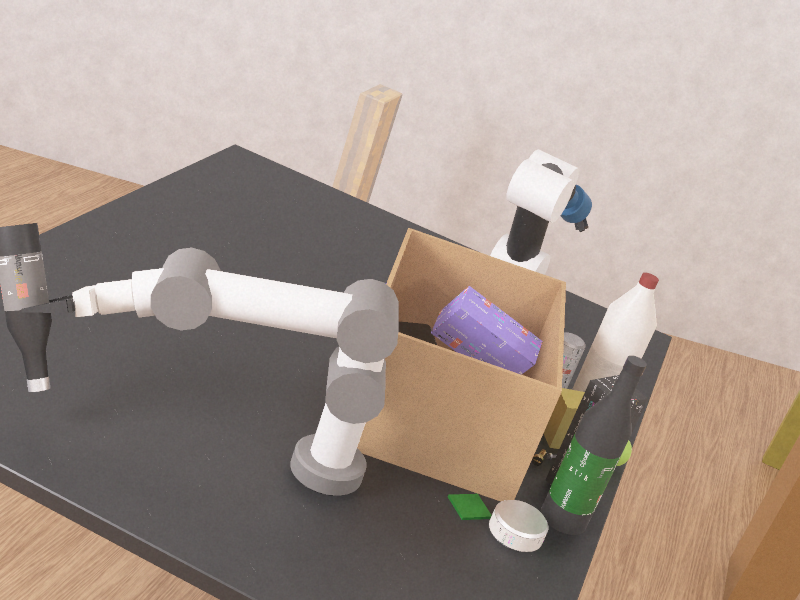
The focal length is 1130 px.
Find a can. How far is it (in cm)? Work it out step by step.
Pixel: (518, 526)
Edge pixels: (493, 513), (543, 538)
Size in the image = √((543 - 493)² + (538 - 513)²) = 56 px
Physical size ≈ 8.2 cm
Depth = focal length · physical size / size in the image = 1130 · 8.2 / 56 = 165.5 cm
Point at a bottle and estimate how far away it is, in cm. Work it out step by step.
Pixel: (593, 455)
Edge pixels: (575, 432), (620, 454)
Size in the image = √((620 - 575)² + (454 - 432)²) = 50 px
Physical size ≈ 7.3 cm
Depth = focal length · physical size / size in the image = 1130 · 7.3 / 50 = 165.0 cm
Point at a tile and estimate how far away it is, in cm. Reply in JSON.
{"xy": [469, 506], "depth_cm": 171.9}
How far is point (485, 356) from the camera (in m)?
1.934
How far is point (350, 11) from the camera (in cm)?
416.2
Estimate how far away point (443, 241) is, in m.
2.018
